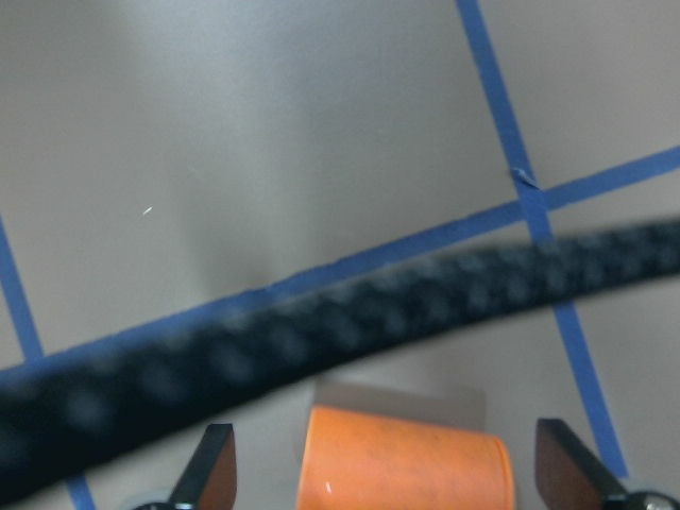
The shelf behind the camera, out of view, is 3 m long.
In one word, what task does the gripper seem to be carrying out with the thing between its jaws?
Grasping
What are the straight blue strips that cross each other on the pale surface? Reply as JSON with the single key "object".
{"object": "tape"}
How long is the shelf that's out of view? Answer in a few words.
3 m long
Which object, point (288, 94) or the orange cylinder near (404, 462), has more distance to the camera?
point (288, 94)
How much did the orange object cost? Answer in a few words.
Can't tell from the photo.
